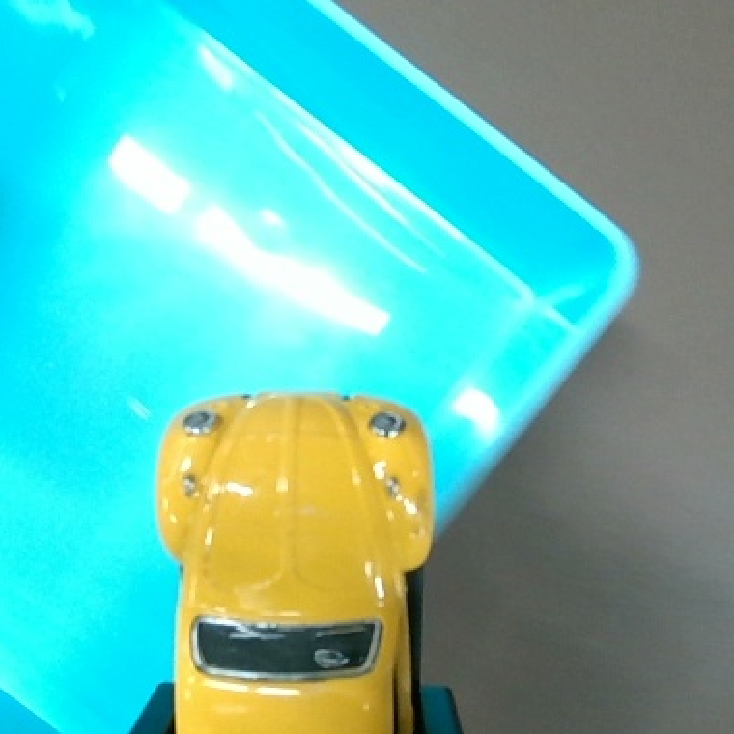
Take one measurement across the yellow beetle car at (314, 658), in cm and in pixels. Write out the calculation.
True size ≈ 4.0 cm
Endpoints: (176, 658), (412, 658)
Size in pixels = 412 − 176 = 236 px
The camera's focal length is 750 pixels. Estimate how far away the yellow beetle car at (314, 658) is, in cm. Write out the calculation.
Depth = focal length × true size / size in pixels = 750 × 4.0 / 236 = 12.7 cm
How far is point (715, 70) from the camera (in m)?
0.302
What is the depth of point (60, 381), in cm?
33.5
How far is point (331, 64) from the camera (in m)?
0.256
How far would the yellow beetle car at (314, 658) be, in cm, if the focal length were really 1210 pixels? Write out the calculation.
Depth = focal length × true size / size in pixels = 1210 × 4.0 / 236 = 20.5 cm
